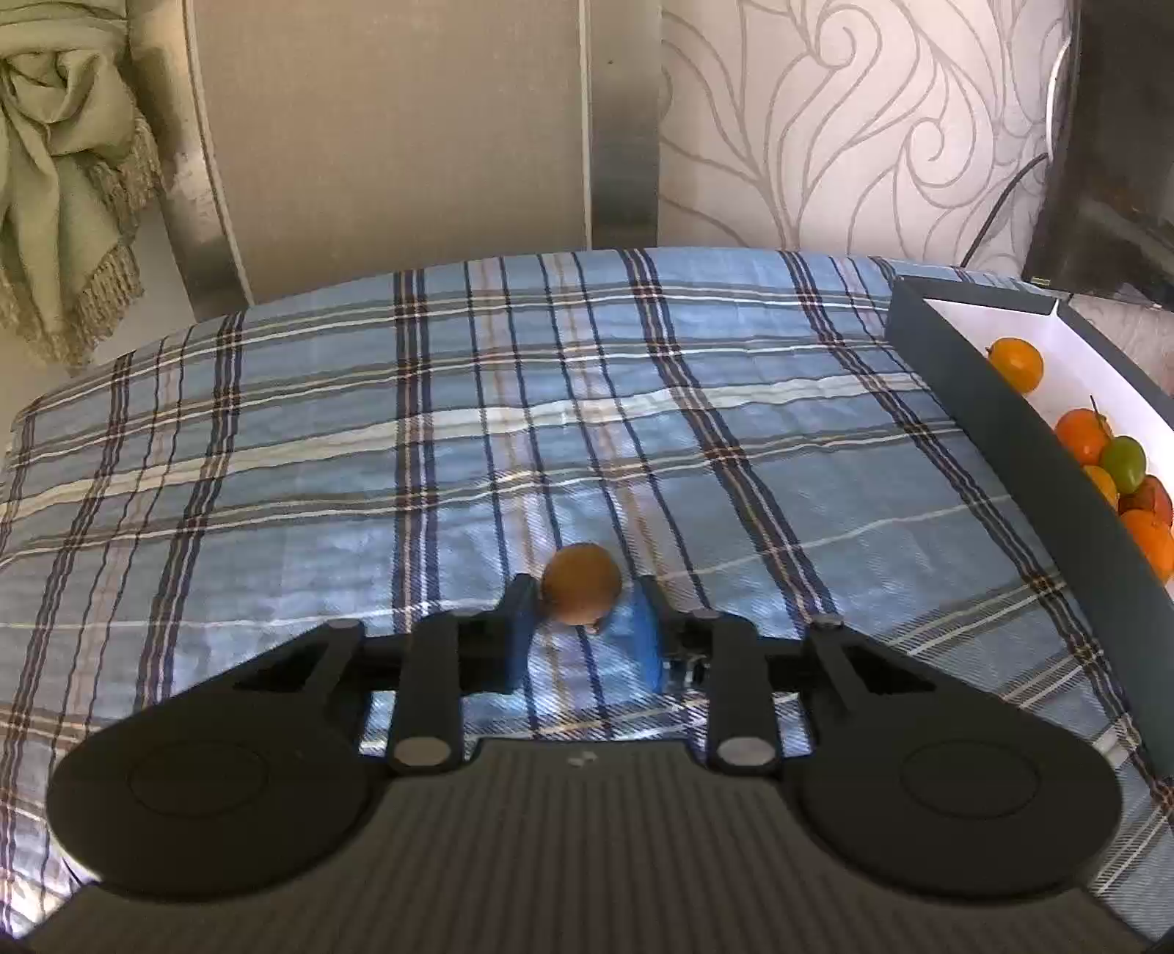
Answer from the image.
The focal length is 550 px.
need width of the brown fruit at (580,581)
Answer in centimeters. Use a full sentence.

In reality, the brown fruit at (580,581) is 2.2 cm wide.

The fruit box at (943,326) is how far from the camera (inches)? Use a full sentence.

The depth of the fruit box at (943,326) is 9.4 in.

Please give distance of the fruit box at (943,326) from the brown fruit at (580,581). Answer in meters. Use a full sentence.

Going straight from the fruit box at (943,326) to the brown fruit at (580,581) covers 0.232 m.

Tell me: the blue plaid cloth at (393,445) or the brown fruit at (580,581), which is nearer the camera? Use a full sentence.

Of the blue plaid cloth at (393,445) and the brown fruit at (580,581), the camera is closer to the brown fruit.

